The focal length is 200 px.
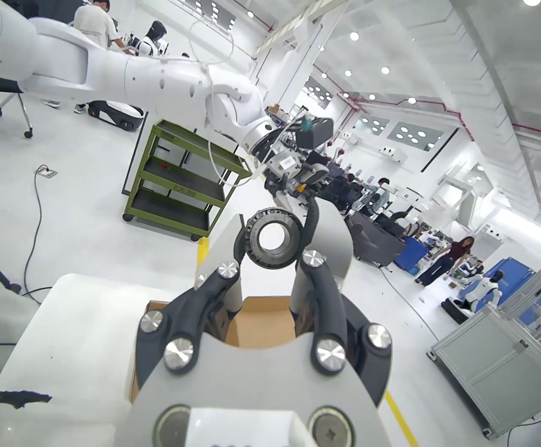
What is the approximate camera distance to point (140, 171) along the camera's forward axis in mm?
1279

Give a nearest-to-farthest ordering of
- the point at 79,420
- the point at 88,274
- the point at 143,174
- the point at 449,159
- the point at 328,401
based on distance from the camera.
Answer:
the point at 328,401
the point at 79,420
the point at 88,274
the point at 143,174
the point at 449,159

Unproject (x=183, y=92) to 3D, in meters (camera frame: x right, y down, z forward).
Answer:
(-0.134, -0.204, 0.331)

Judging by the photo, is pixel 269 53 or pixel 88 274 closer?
pixel 88 274

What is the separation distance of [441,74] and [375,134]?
2.594 meters

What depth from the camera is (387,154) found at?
594.8 cm

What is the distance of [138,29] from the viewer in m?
4.750

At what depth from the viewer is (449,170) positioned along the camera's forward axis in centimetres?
525.9

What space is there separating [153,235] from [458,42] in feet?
16.997

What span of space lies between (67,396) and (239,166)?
1231mm

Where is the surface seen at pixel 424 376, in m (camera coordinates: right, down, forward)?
(1.472, 1.469, 1.675)

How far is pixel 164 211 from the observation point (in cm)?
154.8

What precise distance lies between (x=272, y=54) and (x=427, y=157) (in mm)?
5265

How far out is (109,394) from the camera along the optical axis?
34.0 cm

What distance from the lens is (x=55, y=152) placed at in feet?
5.278

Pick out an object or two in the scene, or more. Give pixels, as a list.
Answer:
- grey steel roller bearing ring (271, 260)
- steel tapered roller bearing (273, 242)

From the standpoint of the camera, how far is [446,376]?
181.0cm

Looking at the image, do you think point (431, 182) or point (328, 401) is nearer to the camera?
point (328, 401)
